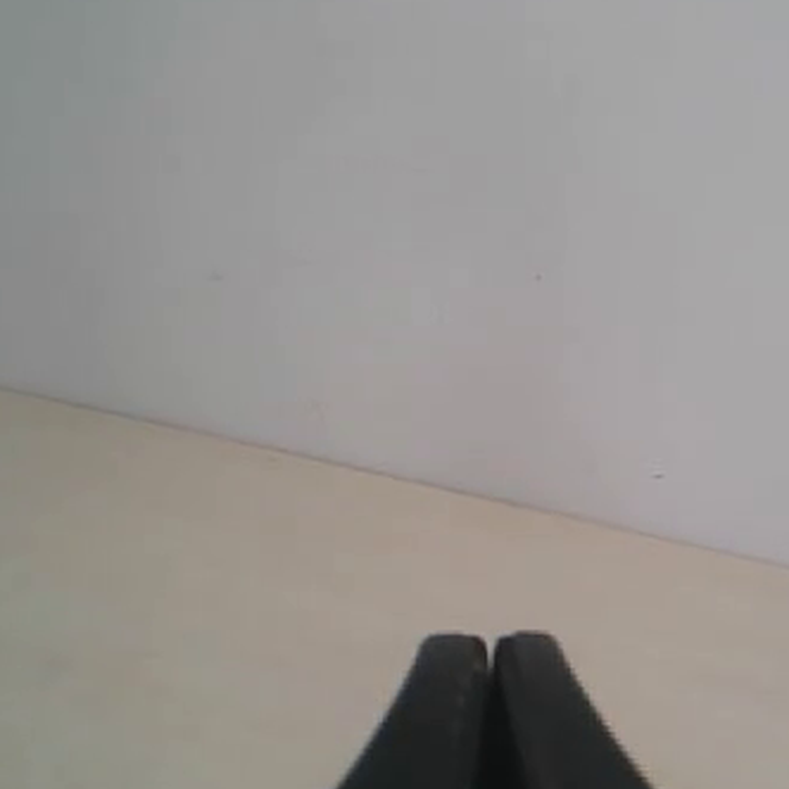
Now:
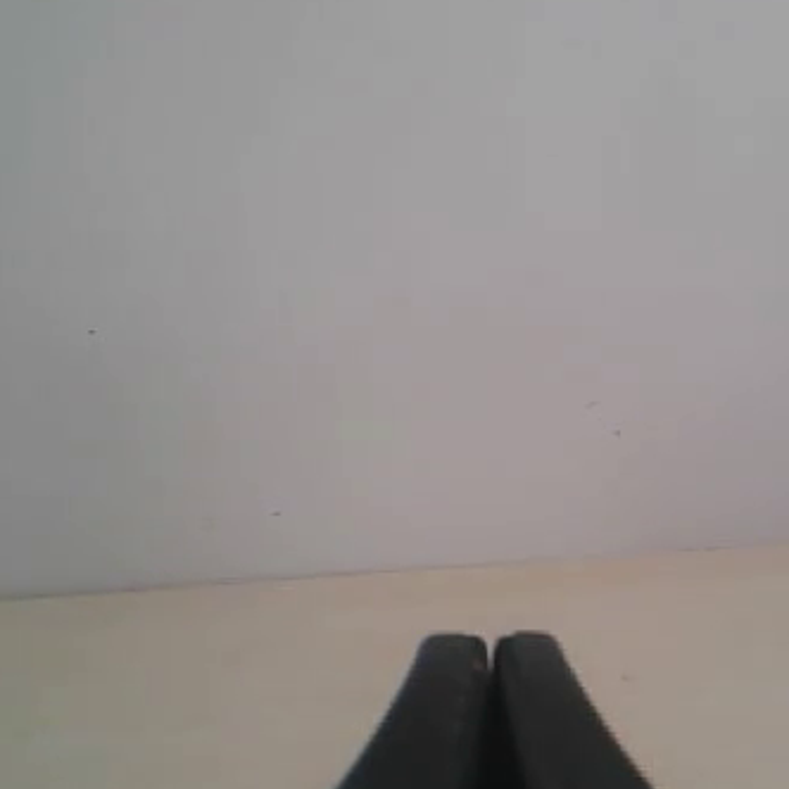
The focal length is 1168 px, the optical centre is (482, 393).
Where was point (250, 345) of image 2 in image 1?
[677, 326]
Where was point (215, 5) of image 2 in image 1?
[734, 11]
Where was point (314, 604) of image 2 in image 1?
[674, 573]
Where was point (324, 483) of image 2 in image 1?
[709, 465]
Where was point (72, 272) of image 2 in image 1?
[538, 225]
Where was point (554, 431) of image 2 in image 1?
out of view
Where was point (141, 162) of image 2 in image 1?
[625, 142]
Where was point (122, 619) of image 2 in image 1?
[505, 534]
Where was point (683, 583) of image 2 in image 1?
out of view
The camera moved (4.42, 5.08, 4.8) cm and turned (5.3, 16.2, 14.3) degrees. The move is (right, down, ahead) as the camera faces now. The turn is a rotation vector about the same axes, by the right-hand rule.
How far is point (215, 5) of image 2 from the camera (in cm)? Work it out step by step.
Same point in image 1: (734, 11)
Lens distortion: small
With the camera's turn undone = (734, 11) rotated by (-5.3, -16.2, -14.3) degrees = (316, 122)
Parallax in y = 122 − 5 = 117 px
Pixels from centre = 122 − 393 = -271 px
Depth = (focal length × move down − pixels from centre × move ahead) ÷ parallax = (1168 × 5.08 − (-271) × 4.8) ÷ 117 = (5933.44 − (-1300.8)) ÷ 117 = 7234.24 ÷ 117 = 61.8 cm
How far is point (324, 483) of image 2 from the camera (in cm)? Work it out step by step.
Same point in image 1: (709, 465)
Lens distortion: small
With the camera's turn undone = (709, 465) rotated by (-5.3, -16.2, -14.3) degrees = (403, 555)
Parallax in x = 403 − 324 = 79 px
Pixels from centre = 403 − 482 = -79 px
Depth = (focal length × move right − pixels from centre × move ahead) ÷ parallax = (1168 × 4.42 − (-79) × 4.8) ÷ 79 = (5162.56 − (-379.2)) ÷ 79 = 5541.76 ÷ 79 = 70.1 cm
